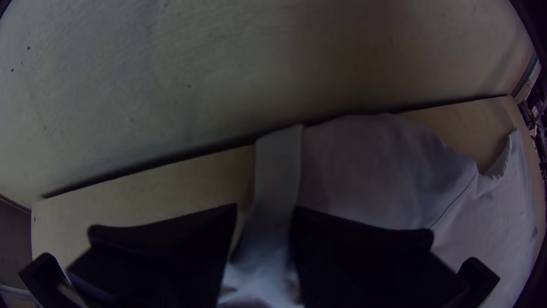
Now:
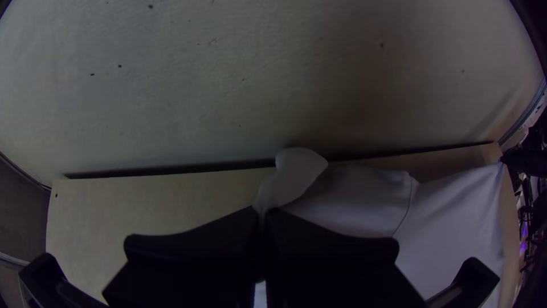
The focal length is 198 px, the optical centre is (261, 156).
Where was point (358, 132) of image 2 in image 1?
[374, 74]
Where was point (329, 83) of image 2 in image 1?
out of view
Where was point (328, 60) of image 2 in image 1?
out of view
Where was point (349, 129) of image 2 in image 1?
[361, 68]
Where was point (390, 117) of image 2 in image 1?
[413, 48]
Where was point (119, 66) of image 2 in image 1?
[27, 48]
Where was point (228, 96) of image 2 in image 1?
[150, 37]
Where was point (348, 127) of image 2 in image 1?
[359, 65]
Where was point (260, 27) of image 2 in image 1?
out of view
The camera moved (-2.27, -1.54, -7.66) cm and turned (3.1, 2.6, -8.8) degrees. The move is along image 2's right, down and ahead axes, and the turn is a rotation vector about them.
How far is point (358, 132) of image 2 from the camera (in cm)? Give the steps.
Same point in image 1: (374, 74)
Lens distortion: too large to triangulate
Depth ≈ 20.8 cm
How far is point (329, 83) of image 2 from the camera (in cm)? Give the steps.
Same point in image 1: out of view, so can't triangulate
Depth ≈ 14.8 cm
